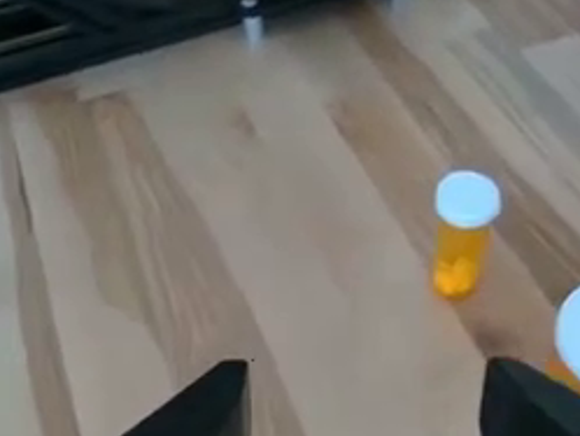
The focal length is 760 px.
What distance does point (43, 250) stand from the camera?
39.6cm

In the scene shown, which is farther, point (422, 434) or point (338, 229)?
point (338, 229)

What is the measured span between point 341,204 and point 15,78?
0.766 feet

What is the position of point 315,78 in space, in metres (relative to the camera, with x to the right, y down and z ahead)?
(0.016, -0.087, 0.476)

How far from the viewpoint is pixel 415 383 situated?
32.9 cm

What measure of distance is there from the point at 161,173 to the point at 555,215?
215 mm

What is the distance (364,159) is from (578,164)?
117mm

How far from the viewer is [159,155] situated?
1.442 ft

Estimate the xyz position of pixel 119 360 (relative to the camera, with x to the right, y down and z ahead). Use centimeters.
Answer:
(-7.9, 6.6, 34.7)

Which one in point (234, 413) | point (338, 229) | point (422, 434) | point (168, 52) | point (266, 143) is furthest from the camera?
point (168, 52)

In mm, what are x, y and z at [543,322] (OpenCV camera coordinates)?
(118, 49, 346)

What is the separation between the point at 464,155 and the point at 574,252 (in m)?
0.085

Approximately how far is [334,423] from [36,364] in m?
0.142

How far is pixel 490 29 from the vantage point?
499mm

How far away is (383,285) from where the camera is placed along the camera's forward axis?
0.366 m

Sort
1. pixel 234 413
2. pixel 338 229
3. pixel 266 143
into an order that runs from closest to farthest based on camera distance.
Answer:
1. pixel 234 413
2. pixel 338 229
3. pixel 266 143

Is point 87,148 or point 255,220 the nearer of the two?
point 255,220

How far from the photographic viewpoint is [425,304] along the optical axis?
0.357m

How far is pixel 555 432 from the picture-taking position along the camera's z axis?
0.259 feet

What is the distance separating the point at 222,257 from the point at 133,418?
3.75 inches

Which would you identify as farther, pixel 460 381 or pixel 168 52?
pixel 168 52

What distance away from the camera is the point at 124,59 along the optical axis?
50.2 centimetres

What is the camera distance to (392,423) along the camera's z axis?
1.041 ft
